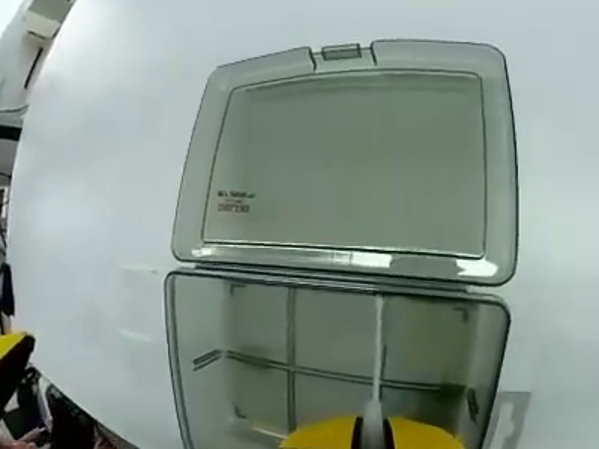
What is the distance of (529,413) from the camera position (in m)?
0.117

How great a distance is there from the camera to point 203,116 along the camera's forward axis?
17.6cm

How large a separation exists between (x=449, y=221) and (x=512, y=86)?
0.314ft

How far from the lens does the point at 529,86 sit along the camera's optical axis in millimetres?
134

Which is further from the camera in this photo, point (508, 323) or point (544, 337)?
point (544, 337)

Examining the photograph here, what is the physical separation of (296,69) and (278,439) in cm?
22.7

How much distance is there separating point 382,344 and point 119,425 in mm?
301

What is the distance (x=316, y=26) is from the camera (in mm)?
188

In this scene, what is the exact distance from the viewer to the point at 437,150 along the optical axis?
0.446 feet

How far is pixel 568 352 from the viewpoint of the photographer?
0.370 feet

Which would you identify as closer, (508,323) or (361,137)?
(508,323)

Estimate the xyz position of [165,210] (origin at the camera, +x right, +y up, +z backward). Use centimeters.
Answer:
(-10.0, 1.3, -22.2)

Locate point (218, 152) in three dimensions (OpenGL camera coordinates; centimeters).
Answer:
(-4.8, 4.2, -17.7)

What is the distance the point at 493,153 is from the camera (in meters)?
0.120

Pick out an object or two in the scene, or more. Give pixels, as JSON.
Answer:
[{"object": "clear plastic box", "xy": [231, 362]}, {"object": "thin clear divider", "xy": [377, 347]}]

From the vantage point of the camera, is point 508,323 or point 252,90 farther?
point 252,90

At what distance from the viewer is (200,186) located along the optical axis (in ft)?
0.566

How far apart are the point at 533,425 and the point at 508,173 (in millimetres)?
143
